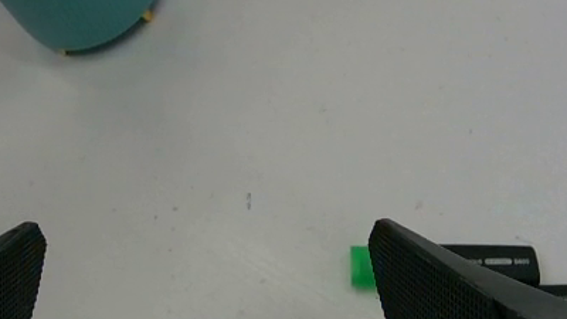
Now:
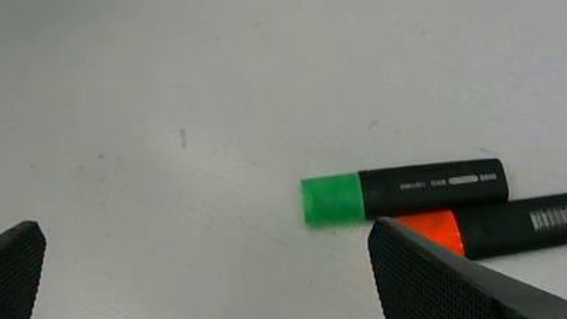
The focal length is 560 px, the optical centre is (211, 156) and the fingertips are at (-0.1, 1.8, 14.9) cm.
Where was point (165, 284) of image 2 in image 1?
out of view
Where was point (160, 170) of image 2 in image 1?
[226, 226]
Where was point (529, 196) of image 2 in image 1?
[559, 283]
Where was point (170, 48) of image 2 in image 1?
[244, 123]
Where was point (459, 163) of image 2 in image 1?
[496, 247]
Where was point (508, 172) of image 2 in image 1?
[540, 259]
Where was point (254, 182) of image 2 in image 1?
[308, 244]
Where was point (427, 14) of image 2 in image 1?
[475, 116]
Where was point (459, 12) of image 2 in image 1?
[505, 116]
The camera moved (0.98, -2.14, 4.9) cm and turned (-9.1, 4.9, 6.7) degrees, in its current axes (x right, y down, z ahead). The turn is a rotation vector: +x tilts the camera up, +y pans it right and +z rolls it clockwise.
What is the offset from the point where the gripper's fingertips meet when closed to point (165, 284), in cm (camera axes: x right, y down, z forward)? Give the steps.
Match in image 1: out of view, so can't triangulate
Estimated depth ≈ 32.1 cm
Right of the camera = (x - centre x) × depth / focal length = (165 - 211) × 32.1 / 560 = -2.6 cm
Down from the camera = (y - centre y) × depth / focal length = (284 - 156) × 32.1 / 560 = 7.3 cm
From the fingertips = (right, down, depth) - fingertips = (-2.6, 7.3, 32.1) - (-0.1, 1.8, 14.9) = (-2.5, 5.5, 17.2) cm
Between the fingers? no
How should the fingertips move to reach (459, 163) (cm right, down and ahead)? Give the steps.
Match in image 1: (496, 247)
Lens distortion: small
Without the rotation = (496, 247) rotated by (9.1, -4.9, -6.7) degrees = (439, 126)
Shift in y = 126 - 163 = -37 px
Pixels from centre = 126 - 156 = -30 px
Depth = (focal length × move down - pixels from centre × move ahead) / shift = (560 × (-2.14) - (-30) × 4.9) / (-37) = (-1198.4 - (-147)) / (-37) = -1051.4 / (-37) = 28.4 cm
Right of the camera = (x - centre x) × depth / focal length = (459 - 211) × 28.4 / 560 = 12.6 cm
Down from the camera = (y - centre y) × depth / focal length = (163 - 156) × 28.4 / 560 = 0.4 cm
From the fingertips = (right, down, depth) - fingertips = (12.6, 0.4, 28.4) - (-0.1, 1.8, 14.9) = (12.7, -1.4, 13.5) cm
Between the fingers? no
